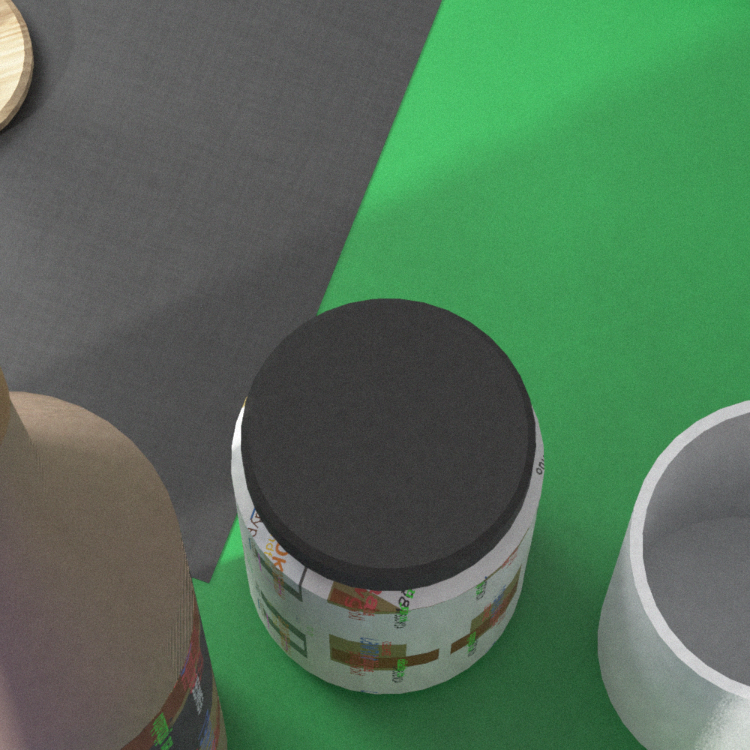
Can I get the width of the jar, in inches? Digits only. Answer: 2.9
